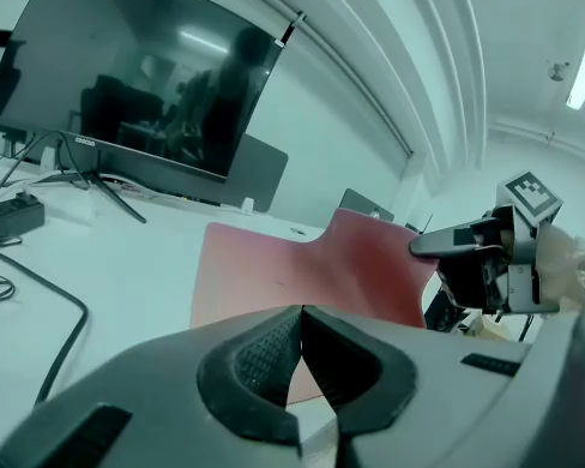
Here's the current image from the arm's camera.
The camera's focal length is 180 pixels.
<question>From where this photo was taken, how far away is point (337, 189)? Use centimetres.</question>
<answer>It's roughly 126.3 centimetres from the lens.</answer>
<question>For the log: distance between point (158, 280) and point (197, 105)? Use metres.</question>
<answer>Around 0.329 metres, point to point.</answer>
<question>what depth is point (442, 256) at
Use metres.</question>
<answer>Approximately 0.170 metres.</answer>
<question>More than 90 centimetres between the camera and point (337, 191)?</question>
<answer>yes</answer>
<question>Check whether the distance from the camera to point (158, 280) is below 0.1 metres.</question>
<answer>no</answer>
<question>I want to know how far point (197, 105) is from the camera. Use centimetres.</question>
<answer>28.9 centimetres, roughly.</answer>
